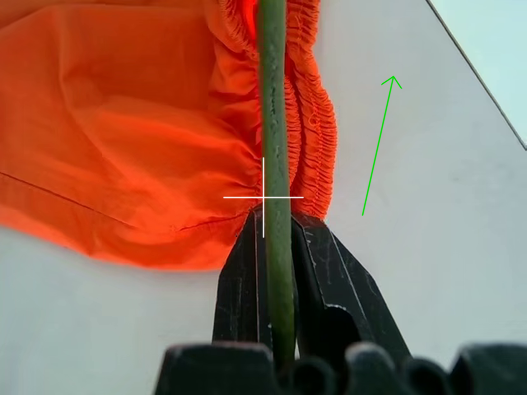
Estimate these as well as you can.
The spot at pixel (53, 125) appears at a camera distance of 18 cm.
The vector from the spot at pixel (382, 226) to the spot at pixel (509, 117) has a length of 18 cm.
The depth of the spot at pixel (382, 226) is 23 cm.
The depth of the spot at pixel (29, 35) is 18 cm.
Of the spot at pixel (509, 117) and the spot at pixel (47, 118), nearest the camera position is the spot at pixel (47, 118).
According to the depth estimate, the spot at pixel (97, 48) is 19 cm from the camera.
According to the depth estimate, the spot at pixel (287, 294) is 6 cm from the camera.
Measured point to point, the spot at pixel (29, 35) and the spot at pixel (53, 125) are 5 cm apart.
